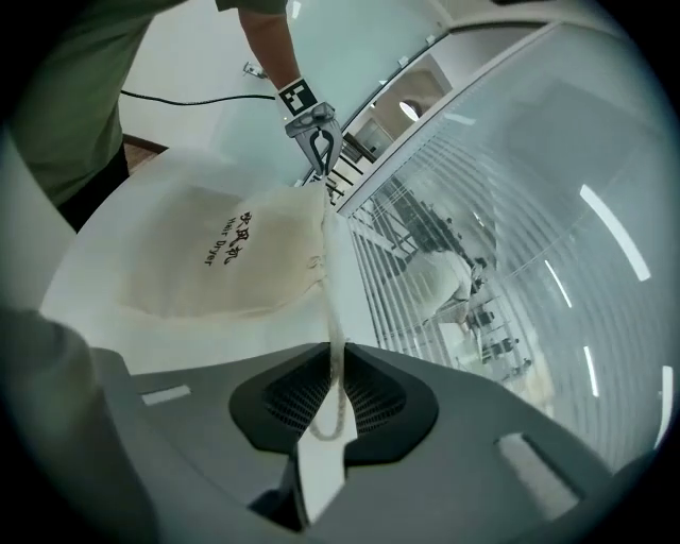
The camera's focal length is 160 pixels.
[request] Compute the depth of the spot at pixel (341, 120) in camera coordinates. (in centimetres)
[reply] about 100.8cm
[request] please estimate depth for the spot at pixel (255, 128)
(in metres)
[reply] about 0.724m
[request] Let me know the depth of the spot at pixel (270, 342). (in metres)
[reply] about 0.203m
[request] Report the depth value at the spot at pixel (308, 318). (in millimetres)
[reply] about 263mm
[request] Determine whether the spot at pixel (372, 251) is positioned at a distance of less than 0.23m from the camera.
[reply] no
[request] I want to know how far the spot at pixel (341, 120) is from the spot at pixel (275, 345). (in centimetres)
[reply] about 151.8cm
